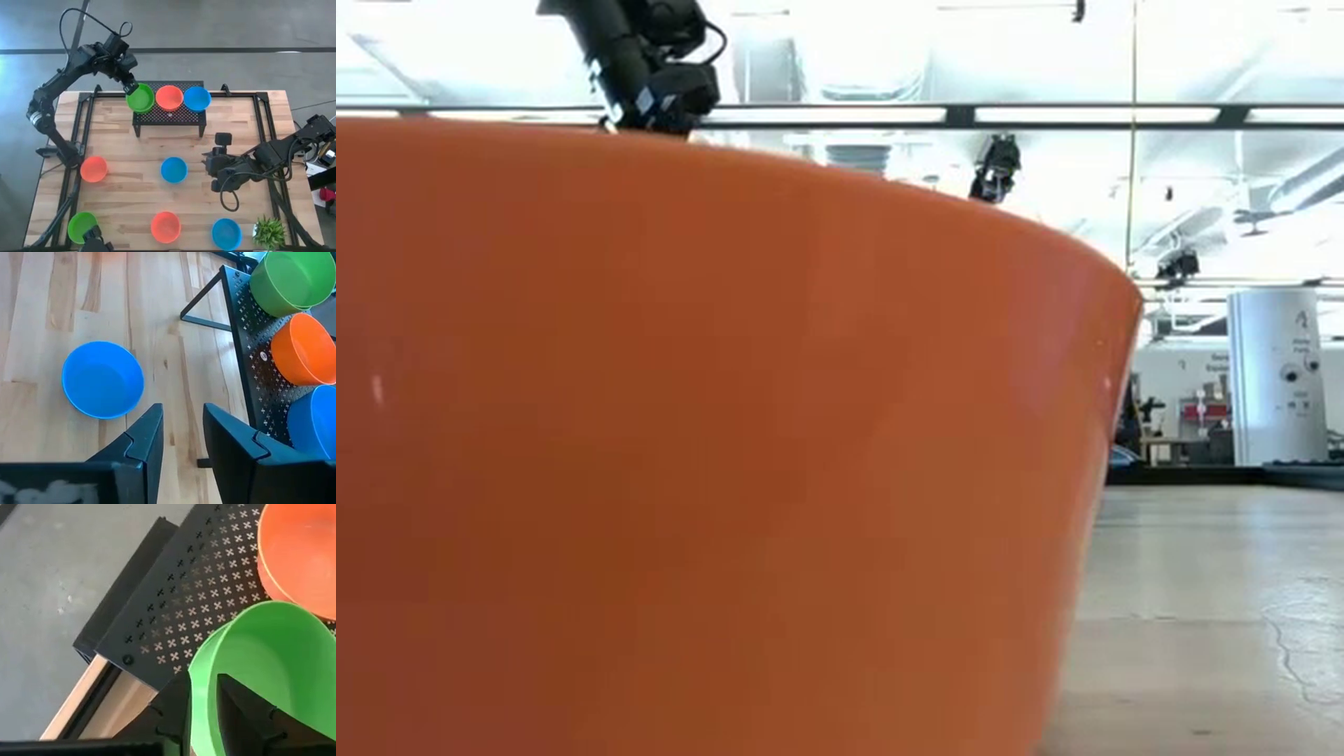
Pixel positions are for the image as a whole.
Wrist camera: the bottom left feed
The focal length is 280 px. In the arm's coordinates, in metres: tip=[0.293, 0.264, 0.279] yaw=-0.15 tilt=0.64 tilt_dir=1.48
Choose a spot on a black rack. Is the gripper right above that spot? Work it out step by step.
Black rack: pixel (188, 592)
Going straight down, the gripper lands at: (202, 701)
Error right in the picture ≈ -0.010 m
Error up in the picture ≈ 0.091 m
Picture right, in the arm's axes = (cos(yaw), sin(yaw)) = (cos(-0.15), sin(-0.15)) = (0.989, -0.149)
Picture up, in the arm's axes = (-sin(yaw), cos(yaw)) = (0.149, 0.989)
Move = error right × picture right + error up × picture up = -0.010 × (0.989, -0.149) + 0.091 × (0.149, 0.989) = (0.004, 0.091) m
Goal = tip + move = (0.293, 0.264) + (0.004, 0.091) = (0.297, 0.355) m
Length of the move = √(0.004² + 0.091²) = 0.091 m
Lined up (within 0.02 m)? 0.091 ≥ 0.02, so no
